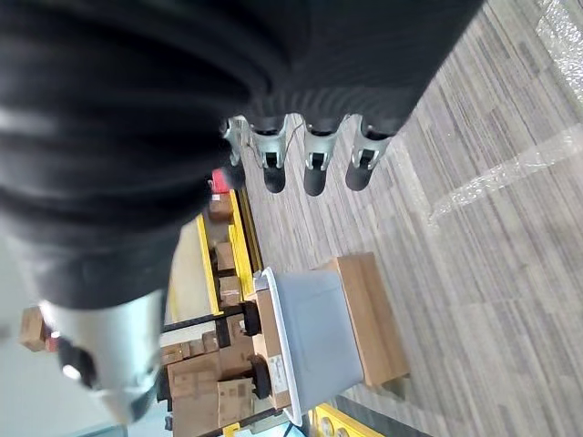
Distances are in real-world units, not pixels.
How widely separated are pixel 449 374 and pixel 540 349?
35.8 centimetres

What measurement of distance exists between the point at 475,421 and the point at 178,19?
4.166 feet

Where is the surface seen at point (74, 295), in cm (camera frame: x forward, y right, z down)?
(6.7, -4.6, 1.4)

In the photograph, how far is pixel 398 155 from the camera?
1071mm

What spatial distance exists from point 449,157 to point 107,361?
3.325ft

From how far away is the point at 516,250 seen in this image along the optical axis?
29.15 inches

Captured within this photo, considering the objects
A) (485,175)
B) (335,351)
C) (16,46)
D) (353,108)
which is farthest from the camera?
(335,351)

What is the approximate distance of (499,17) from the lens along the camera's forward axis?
0.693 meters

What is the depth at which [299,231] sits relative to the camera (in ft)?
6.780

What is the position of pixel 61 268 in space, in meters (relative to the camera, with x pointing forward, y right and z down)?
(0.063, -0.047, 0.007)

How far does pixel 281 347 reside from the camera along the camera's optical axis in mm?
1065

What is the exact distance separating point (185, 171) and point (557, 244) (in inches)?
34.63

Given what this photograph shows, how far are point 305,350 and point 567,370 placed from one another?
729 millimetres

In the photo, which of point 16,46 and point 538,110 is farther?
point 538,110

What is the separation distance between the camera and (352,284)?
1.212 metres

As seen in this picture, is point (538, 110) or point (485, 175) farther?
point (485, 175)

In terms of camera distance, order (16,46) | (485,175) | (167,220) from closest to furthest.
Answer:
(16,46)
(167,220)
(485,175)

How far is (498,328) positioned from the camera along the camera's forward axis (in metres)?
0.814

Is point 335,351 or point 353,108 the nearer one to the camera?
point 353,108

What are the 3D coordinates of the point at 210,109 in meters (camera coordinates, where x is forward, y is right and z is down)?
(0.064, -0.015, -0.027)

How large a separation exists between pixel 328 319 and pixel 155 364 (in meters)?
1.139

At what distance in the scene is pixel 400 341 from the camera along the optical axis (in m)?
1.209

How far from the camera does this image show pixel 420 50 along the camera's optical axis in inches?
2.74
